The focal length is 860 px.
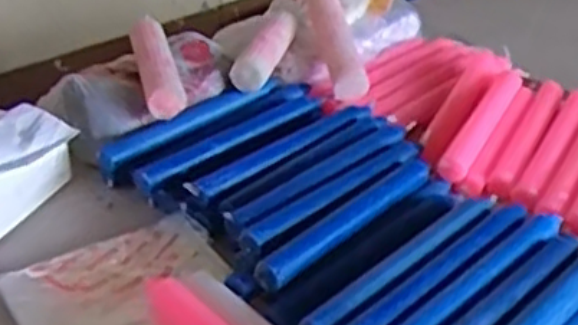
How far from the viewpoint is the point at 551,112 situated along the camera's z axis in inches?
32.44

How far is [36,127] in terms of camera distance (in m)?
0.707

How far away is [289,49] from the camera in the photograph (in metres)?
0.878

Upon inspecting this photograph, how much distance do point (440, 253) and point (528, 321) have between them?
7.9 cm

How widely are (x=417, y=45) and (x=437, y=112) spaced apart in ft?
0.588

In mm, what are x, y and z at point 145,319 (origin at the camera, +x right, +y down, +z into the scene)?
(-98, 108, 580)

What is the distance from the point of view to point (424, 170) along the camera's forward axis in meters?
0.707

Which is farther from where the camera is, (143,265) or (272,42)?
(272,42)

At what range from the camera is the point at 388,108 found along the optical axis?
0.806 m

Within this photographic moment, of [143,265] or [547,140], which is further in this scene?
[547,140]

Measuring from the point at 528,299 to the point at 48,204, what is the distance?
0.398m

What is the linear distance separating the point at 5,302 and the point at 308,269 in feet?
0.707

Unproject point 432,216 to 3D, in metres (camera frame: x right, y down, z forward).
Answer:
(0.106, 0.040, 0.651)

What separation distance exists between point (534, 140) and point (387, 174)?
16.6 cm

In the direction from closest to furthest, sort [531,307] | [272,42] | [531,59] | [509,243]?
1. [531,307]
2. [509,243]
3. [272,42]
4. [531,59]

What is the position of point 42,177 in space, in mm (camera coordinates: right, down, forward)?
(-205, 12, 698)

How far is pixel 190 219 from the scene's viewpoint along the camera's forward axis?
0.673m

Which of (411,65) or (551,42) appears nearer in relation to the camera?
(411,65)

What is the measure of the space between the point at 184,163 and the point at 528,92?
1.150ft

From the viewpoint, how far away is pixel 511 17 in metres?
1.076

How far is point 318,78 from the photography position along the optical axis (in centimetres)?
85.2

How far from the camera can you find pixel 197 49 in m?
0.815

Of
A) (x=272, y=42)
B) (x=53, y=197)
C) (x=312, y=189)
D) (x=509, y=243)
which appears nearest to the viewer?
(x=509, y=243)
